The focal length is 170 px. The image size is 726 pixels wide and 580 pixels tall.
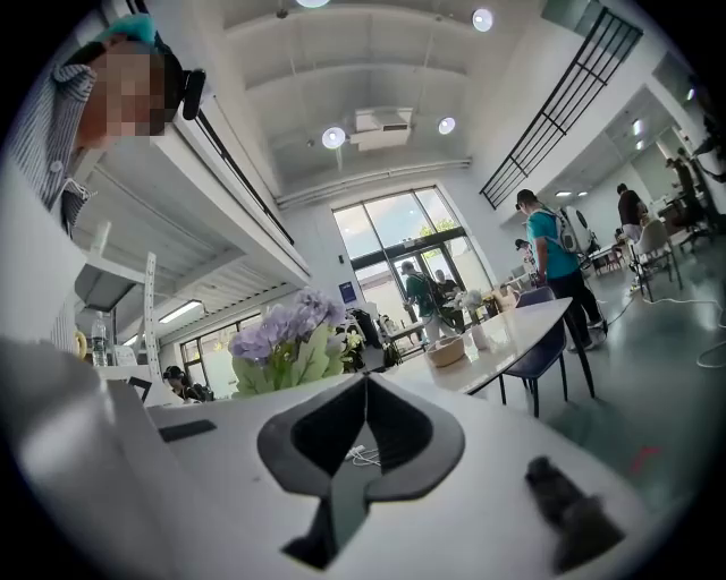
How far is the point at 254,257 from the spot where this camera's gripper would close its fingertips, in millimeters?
2432

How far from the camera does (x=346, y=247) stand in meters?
4.353

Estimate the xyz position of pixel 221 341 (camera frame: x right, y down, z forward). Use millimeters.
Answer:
(-3880, 1393, 3679)

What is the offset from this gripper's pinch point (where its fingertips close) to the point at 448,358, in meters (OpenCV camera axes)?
(0.404, 0.282, 0.647)

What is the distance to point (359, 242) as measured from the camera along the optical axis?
174.16 inches

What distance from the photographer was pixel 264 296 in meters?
3.692

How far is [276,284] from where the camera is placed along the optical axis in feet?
12.021

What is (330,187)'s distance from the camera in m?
4.098

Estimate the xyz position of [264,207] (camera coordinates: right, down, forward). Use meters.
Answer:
(-1.890, -1.520, 2.730)

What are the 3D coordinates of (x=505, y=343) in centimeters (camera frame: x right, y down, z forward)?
(63.2, 24.8, 63.8)

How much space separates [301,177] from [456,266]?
16.725 ft

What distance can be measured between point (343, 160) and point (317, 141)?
3.519 feet

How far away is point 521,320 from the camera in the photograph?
0.827 m

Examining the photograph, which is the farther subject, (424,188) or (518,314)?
(424,188)

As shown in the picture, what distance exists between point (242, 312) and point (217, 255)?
223.1cm

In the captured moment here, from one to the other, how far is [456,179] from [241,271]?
253.30 inches

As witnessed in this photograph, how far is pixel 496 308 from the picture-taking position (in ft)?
12.129

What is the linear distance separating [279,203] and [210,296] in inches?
111.60

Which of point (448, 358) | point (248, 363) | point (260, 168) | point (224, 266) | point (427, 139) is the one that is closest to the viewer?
point (248, 363)

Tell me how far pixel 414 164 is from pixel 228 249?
504.5 cm

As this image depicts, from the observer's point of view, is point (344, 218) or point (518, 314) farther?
point (344, 218)

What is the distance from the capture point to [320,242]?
13.474 feet

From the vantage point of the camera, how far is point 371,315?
3553 mm

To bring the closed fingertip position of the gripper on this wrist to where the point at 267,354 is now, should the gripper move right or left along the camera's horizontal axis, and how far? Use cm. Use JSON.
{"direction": "left", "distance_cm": 11.0}

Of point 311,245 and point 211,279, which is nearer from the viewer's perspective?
point 211,279

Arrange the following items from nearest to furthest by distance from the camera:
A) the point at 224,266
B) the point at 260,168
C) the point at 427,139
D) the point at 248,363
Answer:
the point at 248,363
the point at 224,266
the point at 260,168
the point at 427,139

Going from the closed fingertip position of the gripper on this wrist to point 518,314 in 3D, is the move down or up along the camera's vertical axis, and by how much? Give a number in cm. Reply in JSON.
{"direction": "down", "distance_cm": 11.8}
